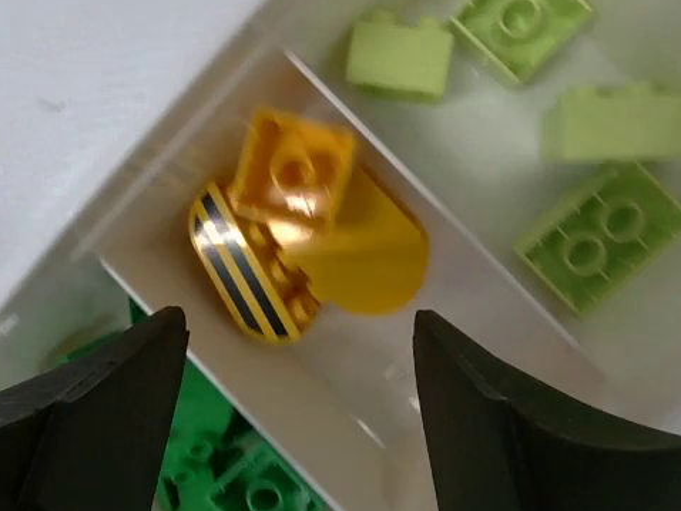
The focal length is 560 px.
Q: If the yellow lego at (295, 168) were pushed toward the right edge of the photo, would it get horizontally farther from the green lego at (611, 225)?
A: no
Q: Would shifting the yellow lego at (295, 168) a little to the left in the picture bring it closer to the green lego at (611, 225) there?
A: no
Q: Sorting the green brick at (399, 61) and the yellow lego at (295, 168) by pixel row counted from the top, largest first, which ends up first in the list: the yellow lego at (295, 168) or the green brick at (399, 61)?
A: the yellow lego
